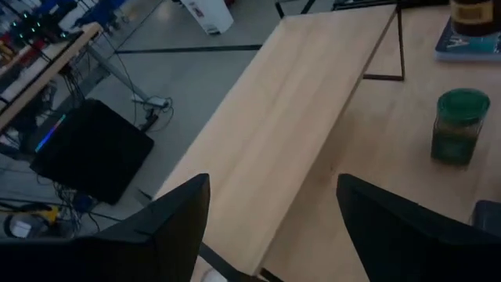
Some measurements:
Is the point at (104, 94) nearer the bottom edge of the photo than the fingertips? No
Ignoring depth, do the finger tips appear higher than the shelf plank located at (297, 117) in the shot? No
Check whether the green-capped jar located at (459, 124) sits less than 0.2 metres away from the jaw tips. No
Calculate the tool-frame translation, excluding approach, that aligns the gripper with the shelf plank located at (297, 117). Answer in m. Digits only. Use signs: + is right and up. 0.047, -0.024
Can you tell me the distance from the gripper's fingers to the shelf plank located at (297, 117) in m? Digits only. 0.224
